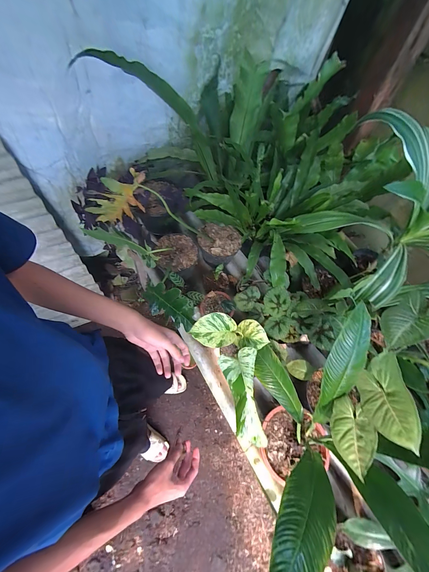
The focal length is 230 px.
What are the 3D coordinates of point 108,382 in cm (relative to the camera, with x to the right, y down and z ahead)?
(-19.2, 17.5, 42.3)

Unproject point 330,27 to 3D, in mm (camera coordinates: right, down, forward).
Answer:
(439, -981, 888)

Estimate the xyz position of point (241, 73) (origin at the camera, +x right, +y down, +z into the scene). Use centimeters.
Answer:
(8.1, -63.1, 69.5)

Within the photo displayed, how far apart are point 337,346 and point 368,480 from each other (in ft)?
0.719

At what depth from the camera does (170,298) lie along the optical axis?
2.051 ft

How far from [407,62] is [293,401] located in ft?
3.983

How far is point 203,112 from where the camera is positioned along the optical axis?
0.905 metres

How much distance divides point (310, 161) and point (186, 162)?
1.515ft

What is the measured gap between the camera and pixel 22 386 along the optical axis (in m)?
0.219

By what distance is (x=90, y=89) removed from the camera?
0.654 m

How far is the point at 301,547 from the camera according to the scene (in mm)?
299

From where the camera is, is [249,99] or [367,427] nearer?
[367,427]

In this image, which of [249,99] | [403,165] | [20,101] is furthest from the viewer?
[403,165]

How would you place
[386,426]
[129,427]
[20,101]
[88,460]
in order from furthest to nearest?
1. [20,101]
2. [129,427]
3. [386,426]
4. [88,460]

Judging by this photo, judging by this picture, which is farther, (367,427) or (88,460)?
(367,427)

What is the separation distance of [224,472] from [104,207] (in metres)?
1.315

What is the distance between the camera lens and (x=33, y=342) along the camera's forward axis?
0.790 feet

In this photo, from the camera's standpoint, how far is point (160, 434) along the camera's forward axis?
1207 mm

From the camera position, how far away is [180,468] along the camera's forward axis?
1.674ft

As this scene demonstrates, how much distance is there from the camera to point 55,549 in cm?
33.1

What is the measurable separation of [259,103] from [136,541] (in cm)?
182.4

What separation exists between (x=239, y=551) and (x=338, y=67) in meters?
2.029
